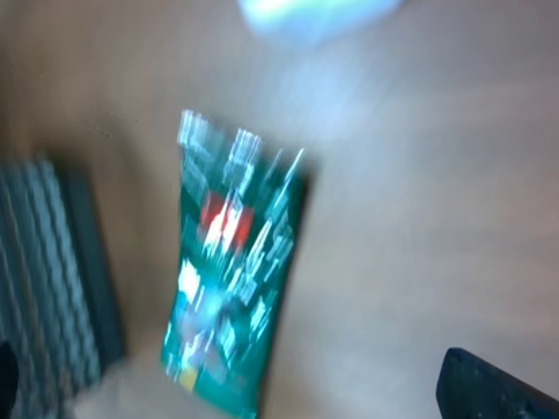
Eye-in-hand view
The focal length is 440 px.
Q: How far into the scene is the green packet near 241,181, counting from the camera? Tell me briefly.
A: Looks like 382 mm.
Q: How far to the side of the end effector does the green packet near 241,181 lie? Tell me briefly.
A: 11 mm to the right.
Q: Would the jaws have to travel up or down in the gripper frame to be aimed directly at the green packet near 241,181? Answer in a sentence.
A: Move down.
